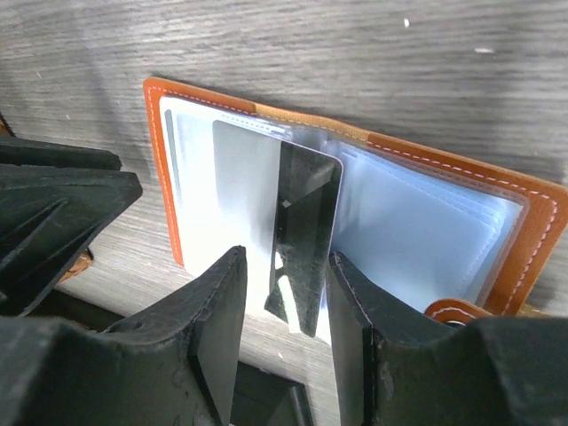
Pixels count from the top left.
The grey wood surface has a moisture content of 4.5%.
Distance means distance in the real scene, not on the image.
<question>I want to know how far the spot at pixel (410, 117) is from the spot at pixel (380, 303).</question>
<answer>Around 5.8 cm</answer>
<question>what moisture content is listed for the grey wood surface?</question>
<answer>The grey wood surface is listed at 4.5% moisture content.</answer>
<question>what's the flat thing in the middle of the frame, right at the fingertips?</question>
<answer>It's a pale card with a wide dark stripe along one edge.</answer>
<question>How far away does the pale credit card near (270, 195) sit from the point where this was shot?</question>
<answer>Around 14.6 cm</answer>
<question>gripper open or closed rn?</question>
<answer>Open, gap between the tips</answer>
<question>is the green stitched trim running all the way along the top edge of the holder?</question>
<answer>The stitched trim along the top edge is orange-brown, not green.</answer>
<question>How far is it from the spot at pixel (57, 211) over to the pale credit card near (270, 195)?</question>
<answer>Around 8.8 cm</answer>
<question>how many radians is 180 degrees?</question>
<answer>180 degrees is pi radians, about 3.1416.</answer>
